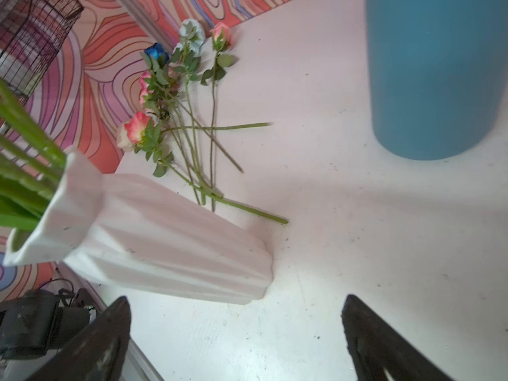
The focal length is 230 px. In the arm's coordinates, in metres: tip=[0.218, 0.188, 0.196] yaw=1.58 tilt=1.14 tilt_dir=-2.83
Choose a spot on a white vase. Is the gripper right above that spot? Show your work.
White vase: pixel (135, 237)
Spot straight below the gripper: (337, 328)
Offset right in the picture ≈ -0.077 m
Offset up in the picture ≈ 0.043 m
Picture right, in the arm's axes = (cos(yaw), sin(yaw)) = (cos(1.58), sin(1.58)) = (-0.009, 1.000)
Picture up, in the arm's axes = (-sin(yaw), cos(yaw)) = (-1.000, -0.009)
Move = offset right * picture right + offset up * picture up = -0.077 * (-0.009, 1.000) + 0.043 * (-1.000, -0.009) = (-0.042, -0.077) m
Goal = tip + move = (0.218, 0.188) + (-0.042, -0.077) = (0.176, 0.111) m
Distance to move = sqrt((-0.042)^2 + (-0.077)^2) = 0.088 m
Lined up (within 0.02 m)? 0.088 >= 0.02, so no
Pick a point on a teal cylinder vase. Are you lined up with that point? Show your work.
Teal cylinder vase: pixel (445, 26)
Spot straight below the gripper: (337, 328)
Offset right in the picture ≈ 0.126 m
Offset up in the picture ≈ 0.134 m
Picture right, in the arm's axes = (cos(yaw), sin(yaw)) = (cos(1.58), sin(1.58)) = (-0.009, 1.000)
Picture up, in the arm's axes = (-sin(yaw), cos(yaw)) = (-1.000, -0.009)
Move = offset right * picture right + offset up * picture up = 0.126 * (-0.009, 1.000) + 0.134 * (-1.000, -0.009) = (-0.135, 0.125) m
Goal = tip + move = (0.218, 0.188) + (-0.135, 0.125) = (0.083, 0.313) m
Distance to move = sqrt((-0.135)^2 + 0.125^2) = 0.184 m
Lined up (within 0.02 m)? 0.184 >= 0.02, so no
